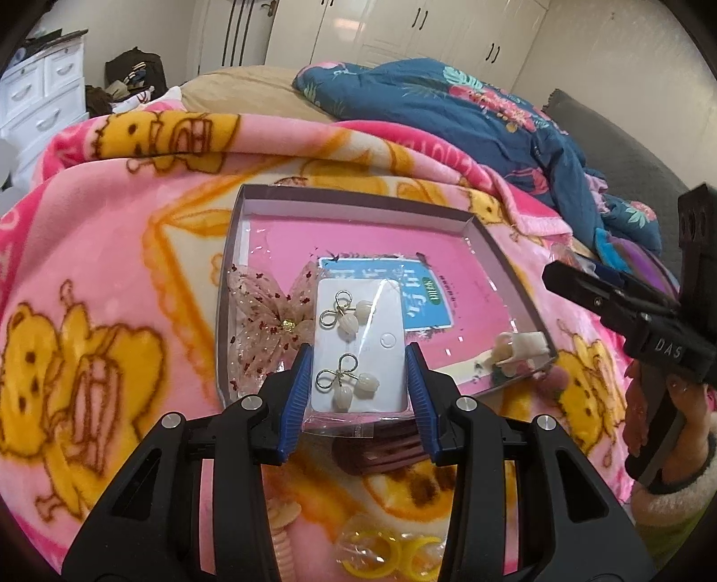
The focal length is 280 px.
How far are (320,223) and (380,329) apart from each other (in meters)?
0.20

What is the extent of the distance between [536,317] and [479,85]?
59.2 cm

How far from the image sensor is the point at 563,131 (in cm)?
89.9

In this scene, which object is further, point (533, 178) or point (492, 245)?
point (533, 178)

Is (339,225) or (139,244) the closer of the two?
(139,244)

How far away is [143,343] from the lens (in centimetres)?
15.7

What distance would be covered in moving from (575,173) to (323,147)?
24.69 inches

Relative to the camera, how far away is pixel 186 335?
17.5cm

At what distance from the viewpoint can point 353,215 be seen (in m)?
0.31

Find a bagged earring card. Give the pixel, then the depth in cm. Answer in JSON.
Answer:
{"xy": [359, 354], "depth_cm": 11.5}

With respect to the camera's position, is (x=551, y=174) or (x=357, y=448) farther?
(x=551, y=174)

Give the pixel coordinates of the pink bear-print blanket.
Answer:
(112, 278)

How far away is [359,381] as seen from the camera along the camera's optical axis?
0.11 metres

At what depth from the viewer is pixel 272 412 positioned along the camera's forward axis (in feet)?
0.24

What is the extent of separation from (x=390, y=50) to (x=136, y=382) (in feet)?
8.86

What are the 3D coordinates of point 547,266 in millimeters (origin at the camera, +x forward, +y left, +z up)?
(131, -109, 11)

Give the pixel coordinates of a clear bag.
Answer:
(390, 555)

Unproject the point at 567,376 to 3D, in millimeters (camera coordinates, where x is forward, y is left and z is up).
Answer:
(224, -226, -99)

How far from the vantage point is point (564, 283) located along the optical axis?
12.3cm

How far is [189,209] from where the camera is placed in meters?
0.25
